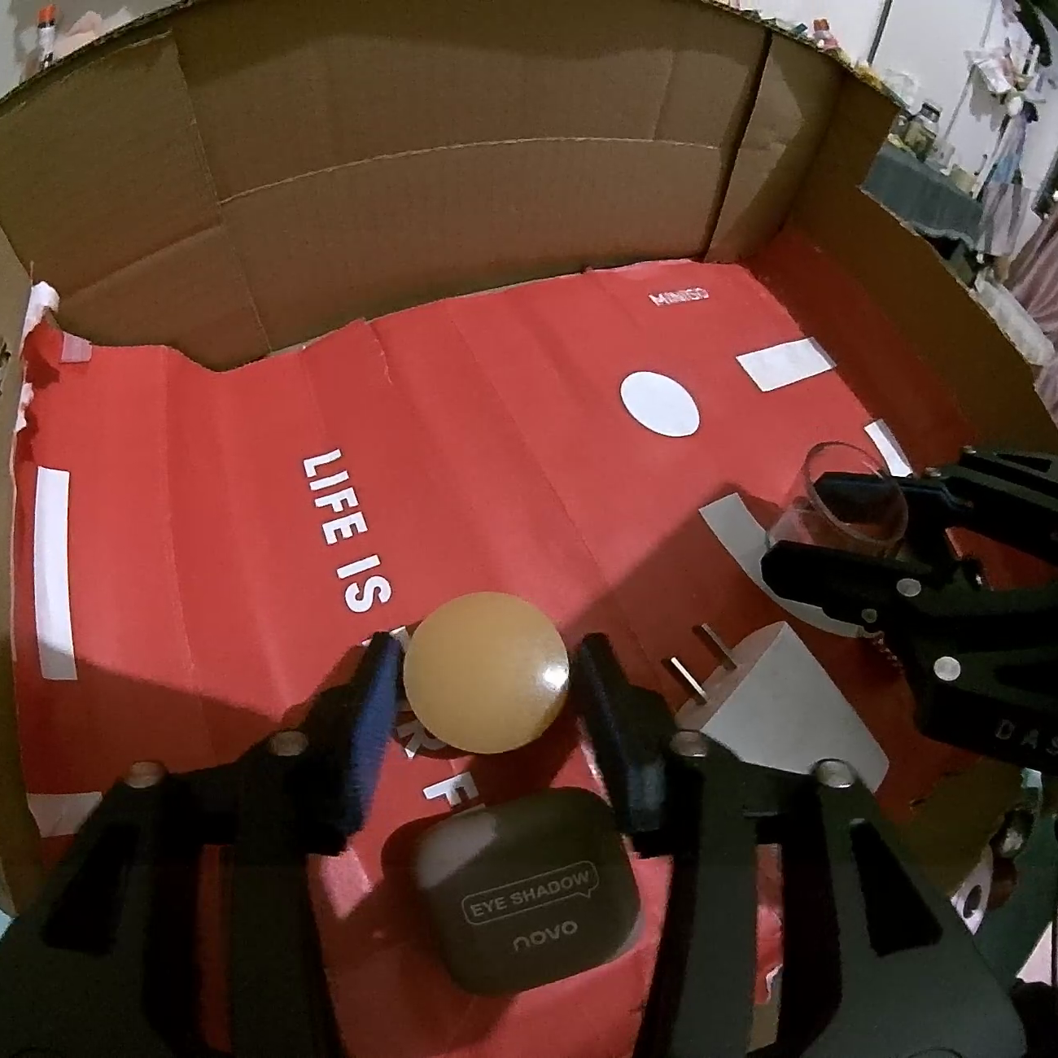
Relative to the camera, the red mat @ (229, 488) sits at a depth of 6 inches.
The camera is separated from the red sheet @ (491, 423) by 6 inches.
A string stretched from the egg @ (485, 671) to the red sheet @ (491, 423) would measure 3 inches.
